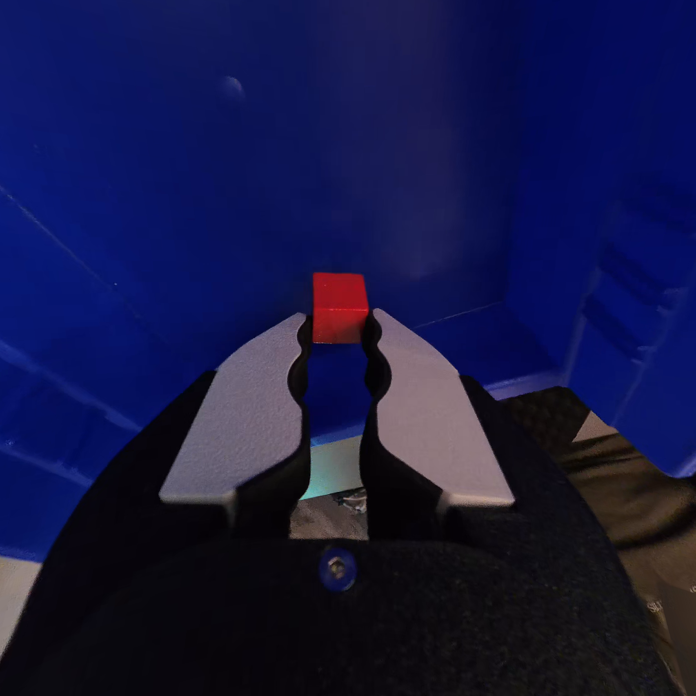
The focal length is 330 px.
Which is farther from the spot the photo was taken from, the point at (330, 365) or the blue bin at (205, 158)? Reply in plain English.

Probably the point at (330, 365).

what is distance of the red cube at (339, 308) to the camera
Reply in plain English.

Roughly 12.2 cm from the viewpoint.

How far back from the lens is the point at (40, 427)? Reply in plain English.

It's about 11.2 cm away.

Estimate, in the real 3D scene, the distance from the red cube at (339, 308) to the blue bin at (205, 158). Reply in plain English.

I'd say 7.3 cm.

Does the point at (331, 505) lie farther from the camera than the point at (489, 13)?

Yes

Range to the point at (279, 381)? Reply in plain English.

Approximately 9.0 cm.

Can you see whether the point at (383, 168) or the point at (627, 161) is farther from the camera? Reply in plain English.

That's the point at (383, 168).

